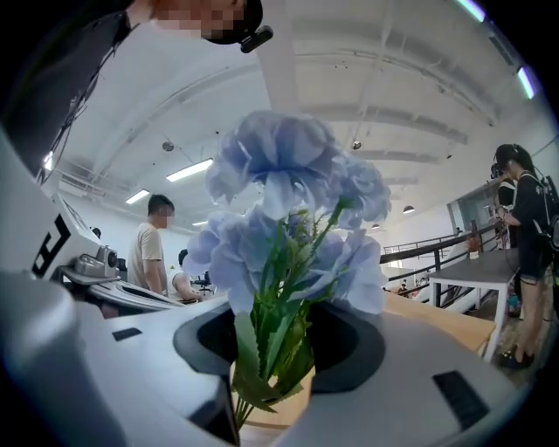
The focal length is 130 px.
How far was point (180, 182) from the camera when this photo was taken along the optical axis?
3709 mm

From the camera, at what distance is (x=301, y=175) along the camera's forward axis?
0.061m

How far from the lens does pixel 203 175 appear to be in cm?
365.6

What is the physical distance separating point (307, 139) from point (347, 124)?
3579 millimetres

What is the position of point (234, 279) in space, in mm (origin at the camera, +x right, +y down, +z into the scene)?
(-23, 28, 68)

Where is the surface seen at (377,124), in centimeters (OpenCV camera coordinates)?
(236.1, -245.1, 215.8)

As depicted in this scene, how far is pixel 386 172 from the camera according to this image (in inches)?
151.78

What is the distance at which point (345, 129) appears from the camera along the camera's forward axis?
2453mm

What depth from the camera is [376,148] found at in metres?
2.971

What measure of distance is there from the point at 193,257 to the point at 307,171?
0.270 feet

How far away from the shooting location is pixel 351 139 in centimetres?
273.4

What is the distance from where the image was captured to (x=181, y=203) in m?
4.998

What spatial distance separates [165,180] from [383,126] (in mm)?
6275

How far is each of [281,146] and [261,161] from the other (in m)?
0.012

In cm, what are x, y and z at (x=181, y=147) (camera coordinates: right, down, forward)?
(-223.4, -192.6, 241.2)

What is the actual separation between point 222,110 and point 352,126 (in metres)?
2.756

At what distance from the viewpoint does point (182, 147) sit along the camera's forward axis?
7.962ft
